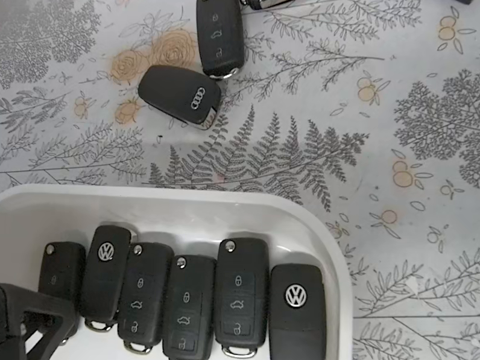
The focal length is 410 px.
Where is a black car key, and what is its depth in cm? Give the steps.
Pixel: (242, 261)
Edge pixels: (215, 296), (266, 299)
Size in pixels = √((266 − 215)² + (299 − 296)²) = 51 px
Actual size ≈ 3.2 cm
Distance from the camera = focal length × actual size ÷ size in pixels = 410 × 3.2 ÷ 51 = 25.7 cm
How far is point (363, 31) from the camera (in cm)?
28.5
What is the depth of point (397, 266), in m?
0.248
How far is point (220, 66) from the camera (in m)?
0.298
